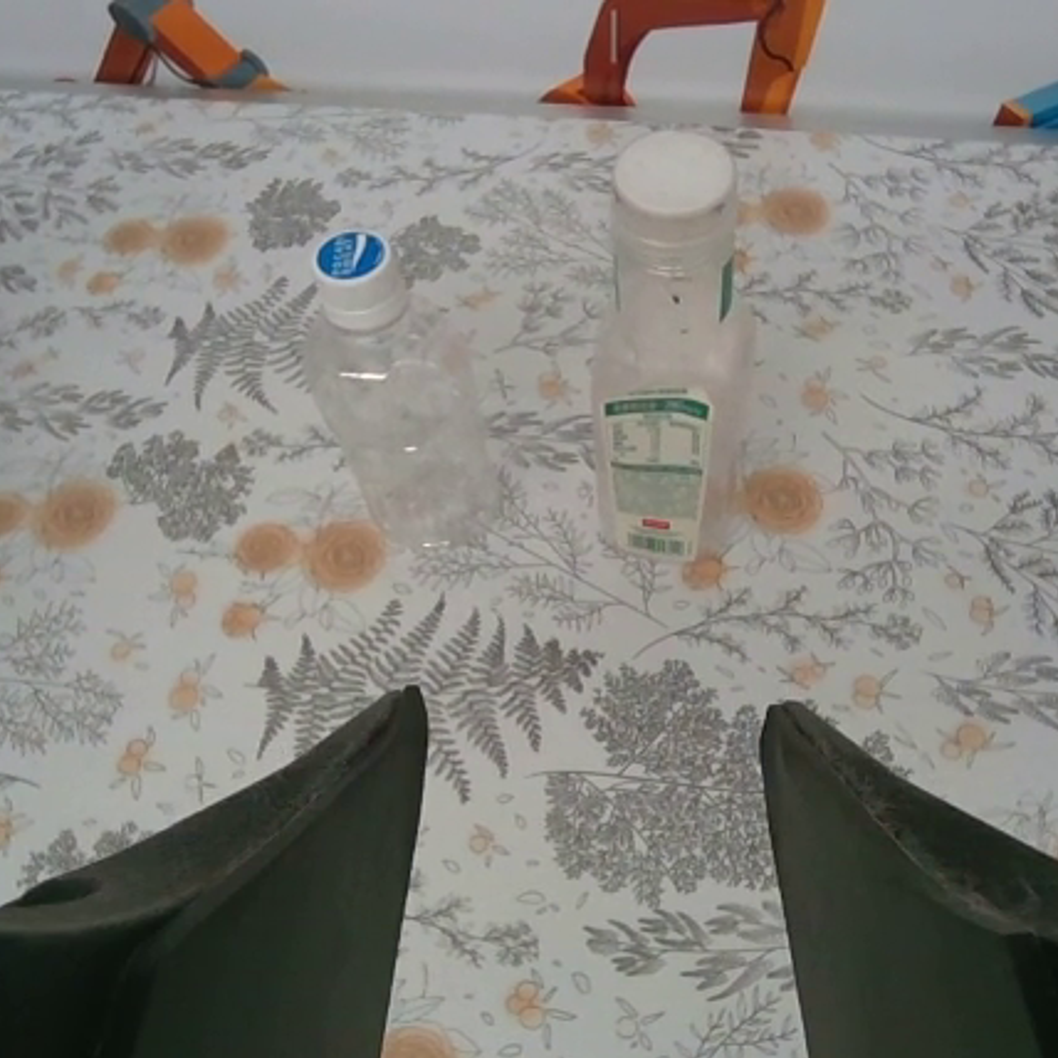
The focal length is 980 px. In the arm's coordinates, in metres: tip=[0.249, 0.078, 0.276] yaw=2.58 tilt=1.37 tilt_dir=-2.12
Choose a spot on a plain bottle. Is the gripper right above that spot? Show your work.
Plain bottle: pixel (394, 409)
Going straight down, the gripper lands at: (637, 960)
Offset right in the picture ≈ -0.092 m
Offset up in the picture ≈ 0.191 m
Picture right, in the arm's axes = (cos(yaw), sin(yaw)) = (cos(2.58), sin(2.58)) = (-0.846, 0.533)
Picture up, in the arm's axes = (-sin(yaw), cos(yaw)) = (-0.533, -0.846)
Move = offset right × picture right + offset up × picture up = -0.092 × (-0.846, 0.533) + 0.191 × (-0.533, -0.846) = (-0.024, -0.211) m
Goal = tip + move = (0.249, 0.078) + (-0.024, -0.211) = (0.225, -0.133) m
Length of the move = √((-0.024)² + (-0.211)²) = 0.212 m
Lined up (within 0.02 m)? 0.212 ≥ 0.02, so no
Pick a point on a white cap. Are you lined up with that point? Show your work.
White cap: pixel (673, 174)
Going straight down, the gripper lands at: (637, 960)
Offset right in the picture ≈ 0.018 m
Offset up in the picture ≈ 0.200 m
Picture right, in the arm's axes = (cos(yaw), sin(yaw)) = (cos(2.58), sin(2.58)) = (-0.846, 0.533)
Picture up, in the arm's axes = (-sin(yaw), cos(yaw)) = (-0.533, -0.846)
Move = offset right × picture right + offset up × picture up = 0.018 × (-0.846, 0.533) + 0.200 × (-0.533, -0.846) = (-0.122, -0.160) m
Goal = tip + move = (0.249, 0.078) + (-0.122, -0.160) = (0.127, -0.082) m
Length of the move = √((-0.122)² + (-0.160)²) = 0.201 m
Lined up (within 0.02 m)? 0.201 ≥ 0.02, so no
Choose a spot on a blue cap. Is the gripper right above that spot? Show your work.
Blue cap: pixel (352, 258)
Going straight down, the gripper lands at: (637, 960)
Offset right in the picture ≈ -0.095 m
Offset up in the picture ≈ 0.213 m
Picture right, in the arm's axes = (cos(yaw), sin(yaw)) = (cos(2.58), sin(2.58)) = (-0.846, 0.533)
Picture up, in the arm's axes = (-sin(yaw), cos(yaw)) = (-0.533, -0.846)
Move = offset right × picture right + offset up × picture up = -0.095 × (-0.846, 0.533) + 0.213 × (-0.533, -0.846) = (-0.033, -0.231) m
Goal = tip + move = (0.249, 0.078) + (-0.033, -0.231) = (0.216, -0.153) m
Length of the move = √((-0.033)² + (-0.231)²) = 0.233 m
Lined up (within 0.02 m)? 0.233 ≥ 0.02, so no
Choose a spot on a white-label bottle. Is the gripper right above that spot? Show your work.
White-label bottle: pixel (671, 372)
Going straight down, the gripper lands at: (637, 960)
Offset right in the picture ≈ 0.017 m
Offset up in the picture ≈ 0.182 m
Picture right, in the arm's axes = (cos(yaw), sin(yaw)) = (cos(2.58), sin(2.58)) = (-0.846, 0.533)
Picture up, in the arm's axes = (-sin(yaw), cos(yaw)) = (-0.533, -0.846)
Move = offset right × picture right + offset up × picture up = 0.017 × (-0.846, 0.533) + 0.182 × (-0.533, -0.846) = (-0.111, -0.145) m
Goal = tip + move = (0.249, 0.078) + (-0.111, -0.145) = (0.138, -0.067) m
Length of the move = √((-0.111)² + (-0.145)²) = 0.183 m
Lined up (within 0.02 m)? 0.183 ≥ 0.02, so no
